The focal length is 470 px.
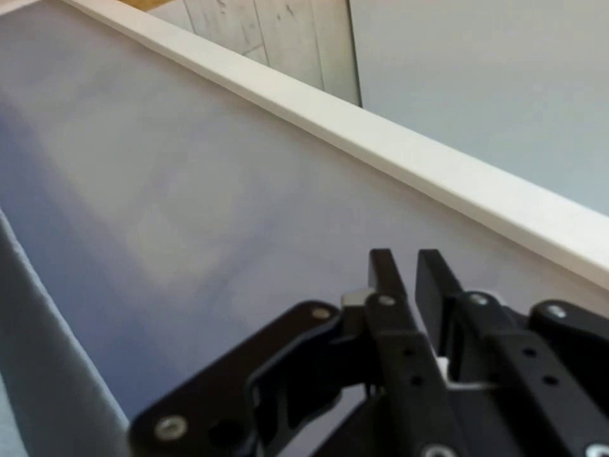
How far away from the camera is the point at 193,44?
608mm

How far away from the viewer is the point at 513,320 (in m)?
0.118

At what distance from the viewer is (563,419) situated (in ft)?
0.242

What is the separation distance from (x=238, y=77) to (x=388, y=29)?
1003 millimetres

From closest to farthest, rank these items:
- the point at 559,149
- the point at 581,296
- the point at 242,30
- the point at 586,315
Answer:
1. the point at 586,315
2. the point at 581,296
3. the point at 559,149
4. the point at 242,30

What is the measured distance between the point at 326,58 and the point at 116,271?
4.287 ft

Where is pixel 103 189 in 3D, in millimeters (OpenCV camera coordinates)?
(-187, -36, 441)

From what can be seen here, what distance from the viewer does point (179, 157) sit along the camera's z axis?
456mm

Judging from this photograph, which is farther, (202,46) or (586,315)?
(202,46)

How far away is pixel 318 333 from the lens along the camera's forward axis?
0.111m

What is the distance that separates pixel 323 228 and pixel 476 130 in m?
1.022

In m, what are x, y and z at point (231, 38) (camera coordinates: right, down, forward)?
(-0.198, -0.516, 1.274)

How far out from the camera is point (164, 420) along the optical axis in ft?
0.279

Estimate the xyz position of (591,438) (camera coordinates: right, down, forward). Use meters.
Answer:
(0.044, 0.032, 0.070)

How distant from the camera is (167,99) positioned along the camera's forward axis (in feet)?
1.775

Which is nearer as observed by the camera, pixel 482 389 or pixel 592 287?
pixel 482 389

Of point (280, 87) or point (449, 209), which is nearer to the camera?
point (449, 209)

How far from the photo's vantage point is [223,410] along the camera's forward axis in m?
0.088

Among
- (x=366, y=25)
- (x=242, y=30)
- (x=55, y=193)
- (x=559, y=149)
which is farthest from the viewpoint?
(x=366, y=25)

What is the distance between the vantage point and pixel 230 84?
1.709 feet

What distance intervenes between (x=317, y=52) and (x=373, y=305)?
4.834 feet

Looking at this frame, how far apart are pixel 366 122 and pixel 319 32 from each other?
114.5cm
